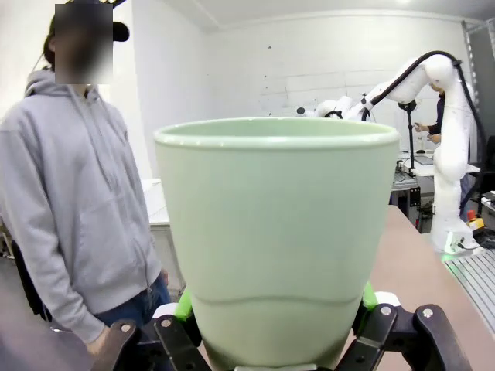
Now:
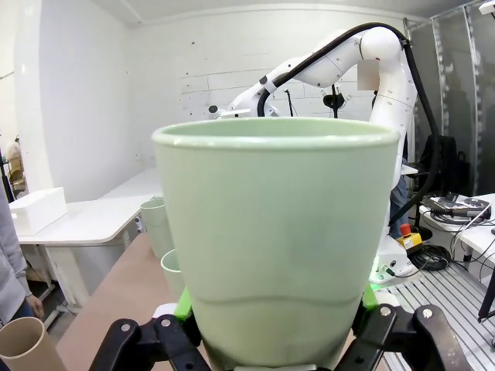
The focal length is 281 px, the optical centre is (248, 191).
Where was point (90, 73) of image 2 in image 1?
[178, 75]
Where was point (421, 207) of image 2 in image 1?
[483, 198]
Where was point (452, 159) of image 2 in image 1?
out of view
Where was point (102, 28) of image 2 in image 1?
[184, 33]
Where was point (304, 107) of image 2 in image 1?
[375, 108]
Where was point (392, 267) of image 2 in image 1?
[462, 242]
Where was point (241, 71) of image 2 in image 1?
[316, 74]
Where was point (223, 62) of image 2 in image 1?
[298, 66]
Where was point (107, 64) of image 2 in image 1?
[191, 67]
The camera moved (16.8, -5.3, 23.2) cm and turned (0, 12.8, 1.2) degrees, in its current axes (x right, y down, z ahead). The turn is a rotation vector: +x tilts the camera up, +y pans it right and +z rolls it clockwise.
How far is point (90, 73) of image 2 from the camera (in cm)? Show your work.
Match in image 1: (178, 75)
Lens distortion: too large to triangulate
Depth by eye ≈ 212.1 cm
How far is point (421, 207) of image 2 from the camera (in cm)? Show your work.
Match in image 1: (483, 198)
Lens distortion: too large to triangulate
Depth by eye ≈ 102.4 cm
